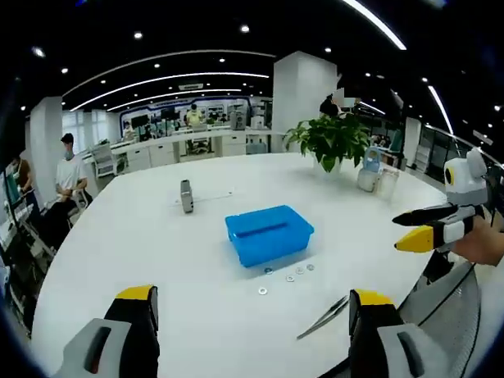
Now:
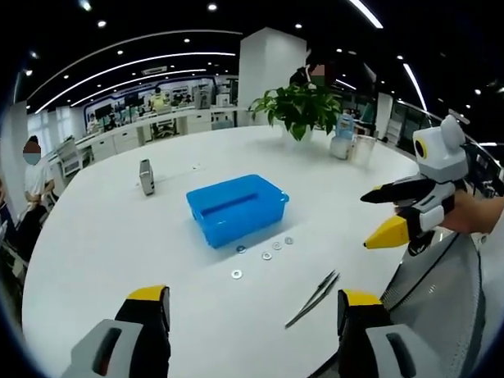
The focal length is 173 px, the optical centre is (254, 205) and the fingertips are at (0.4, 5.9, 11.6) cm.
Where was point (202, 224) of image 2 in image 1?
[237, 245]
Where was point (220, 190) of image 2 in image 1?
[254, 217]
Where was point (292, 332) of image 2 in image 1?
[302, 344]
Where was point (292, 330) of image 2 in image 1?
[303, 342]
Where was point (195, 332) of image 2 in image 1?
[217, 337]
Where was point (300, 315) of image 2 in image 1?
[312, 330]
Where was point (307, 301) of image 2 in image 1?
[319, 319]
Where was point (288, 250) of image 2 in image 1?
[308, 275]
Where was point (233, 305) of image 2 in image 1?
[255, 317]
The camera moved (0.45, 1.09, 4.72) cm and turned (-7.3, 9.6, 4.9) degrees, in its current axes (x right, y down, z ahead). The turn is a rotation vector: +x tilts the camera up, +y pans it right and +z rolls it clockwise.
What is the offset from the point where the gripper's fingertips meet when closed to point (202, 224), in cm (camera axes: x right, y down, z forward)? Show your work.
Same point in image 1: (237, 245)
Lens distortion: small
With the camera's turn undone = (237, 245) rotated by (7.3, -9.6, -4.9) degrees = (210, 226)
Parallax in x = 210 - 202 = 8 px, too small to triangulate
Estimated depth ~ 25.1 cm
Right of the camera ~ -7.9 cm
Down from the camera ~ 2.8 cm
From the fingertips = (right, down, depth) - fingertips = (-7.9, 2.8, 25.1) - (0.4, 5.9, 11.6) = (-8.3, -3.1, 13.5) cm
Between the fingers? no
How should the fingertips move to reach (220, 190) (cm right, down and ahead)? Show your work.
Same point in image 1: (254, 217)
Lens distortion: small
With the camera's turn undone = (254, 217) rotated by (7.3, -9.6, -4.9) degrees = (225, 196)
Parallax in y = 196 - 190 = 6 px, too small to triangulate
Estimated depth ~ 35.6 cm
Right of the camera ~ -7.3 cm
Down from the camera ~ -3.1 cm
From the fingertips = (right, down, depth) - fingertips = (-7.3, -3.1, 35.6) - (0.4, 5.9, 11.6) = (-7.7, -9.0, 24.0) cm
Between the fingers? no
